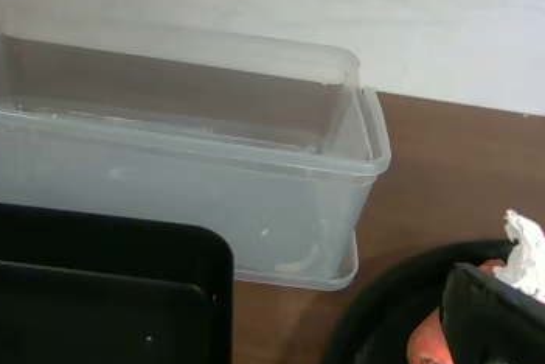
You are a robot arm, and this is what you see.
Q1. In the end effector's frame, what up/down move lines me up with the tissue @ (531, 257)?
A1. 136 mm down

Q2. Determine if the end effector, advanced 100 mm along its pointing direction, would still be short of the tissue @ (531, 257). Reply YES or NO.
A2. YES

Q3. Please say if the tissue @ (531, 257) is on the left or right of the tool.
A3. right

